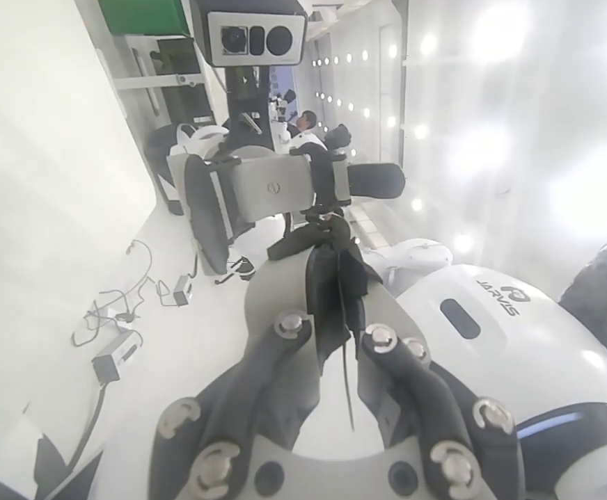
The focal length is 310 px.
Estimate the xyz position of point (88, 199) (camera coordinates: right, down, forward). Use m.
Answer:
(-0.331, -0.077, 0.545)

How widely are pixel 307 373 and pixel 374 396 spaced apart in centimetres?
2.0

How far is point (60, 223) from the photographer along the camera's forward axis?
1.537ft

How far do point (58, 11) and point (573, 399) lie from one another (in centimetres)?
89.4

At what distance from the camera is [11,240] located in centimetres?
38.9

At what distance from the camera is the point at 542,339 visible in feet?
1.033

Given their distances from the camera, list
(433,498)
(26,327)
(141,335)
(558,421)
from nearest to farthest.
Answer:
(433,498), (558,421), (26,327), (141,335)

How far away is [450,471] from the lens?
0.186ft

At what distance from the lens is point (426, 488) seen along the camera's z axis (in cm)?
5.7

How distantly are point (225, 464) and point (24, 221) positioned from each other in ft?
1.539

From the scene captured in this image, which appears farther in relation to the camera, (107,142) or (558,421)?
(107,142)

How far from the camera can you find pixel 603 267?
414mm

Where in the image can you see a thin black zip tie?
(345, 373)

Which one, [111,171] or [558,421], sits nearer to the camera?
[558,421]

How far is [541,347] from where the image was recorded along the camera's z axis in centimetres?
30.9

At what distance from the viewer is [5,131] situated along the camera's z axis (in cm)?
41.3

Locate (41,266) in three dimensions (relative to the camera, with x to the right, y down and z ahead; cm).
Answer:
(-30.8, 2.1, 42.0)

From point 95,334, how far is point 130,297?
385 millimetres
